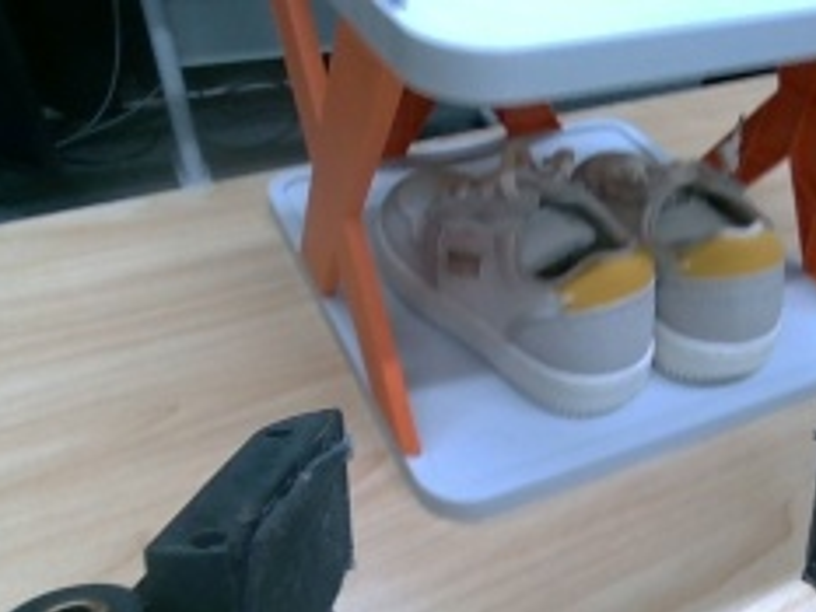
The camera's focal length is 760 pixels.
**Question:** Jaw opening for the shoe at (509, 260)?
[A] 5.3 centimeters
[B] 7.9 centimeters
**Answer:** [B] 7.9 centimeters

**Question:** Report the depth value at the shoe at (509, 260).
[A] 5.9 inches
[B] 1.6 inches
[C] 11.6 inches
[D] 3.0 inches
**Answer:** [C] 11.6 inches

